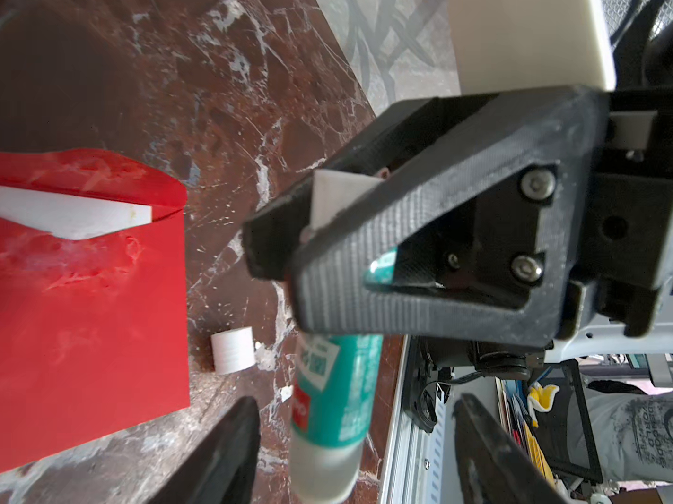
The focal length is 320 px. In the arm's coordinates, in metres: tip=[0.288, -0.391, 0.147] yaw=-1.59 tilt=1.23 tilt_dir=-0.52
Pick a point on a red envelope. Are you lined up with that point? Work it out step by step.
Red envelope: at (29, 316)
Where the gripper would land if it went straight down: (147, 414)
Error right in the image: about -0.061 m
Error up in the image: about 0.034 m
Image right, in the arm's axes = (cos(yaw), sin(yaw)) = (cos(-1.59), sin(-1.59)) = (-0.019, -1.000)
Image up, in the arm's axes = (-sin(yaw), cos(yaw)) = (1.000, -0.019)
Move = error right * image right + error up * image up = -0.061 * (-0.019, -1.000) + 0.034 * (1.000, -0.019) = (0.035, 0.060) m
Goal = tip + move = (0.288, -0.391) + (0.035, 0.060) = (0.323, -0.331) m
Distance to move = sqrt(0.035^2 + 0.060^2) = 0.069 m
Lined up (within 0.02 m)? 0.069 >= 0.02, so no
